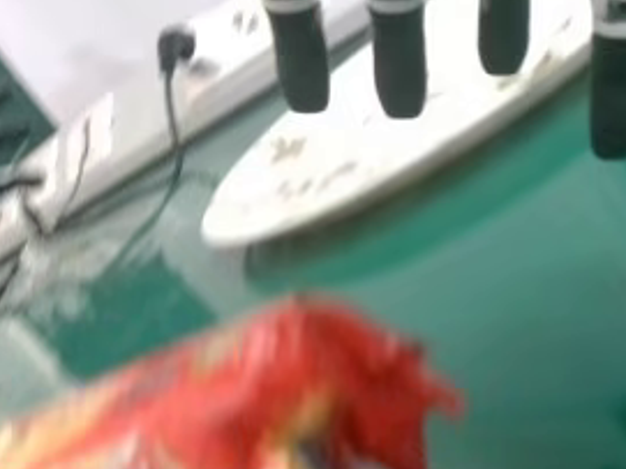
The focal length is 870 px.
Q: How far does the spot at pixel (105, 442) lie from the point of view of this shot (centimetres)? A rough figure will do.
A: It's 14 centimetres away.
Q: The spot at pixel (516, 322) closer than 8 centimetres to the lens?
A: nope
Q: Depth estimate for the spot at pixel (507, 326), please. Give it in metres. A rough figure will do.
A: About 0.20 metres.
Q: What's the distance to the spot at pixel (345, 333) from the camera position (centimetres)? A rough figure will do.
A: That's 14 centimetres.
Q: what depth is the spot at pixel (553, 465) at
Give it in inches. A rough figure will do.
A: It's roughly 6 inches from the lens.
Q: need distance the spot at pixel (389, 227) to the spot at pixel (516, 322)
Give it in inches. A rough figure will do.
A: I'd say 4 inches.
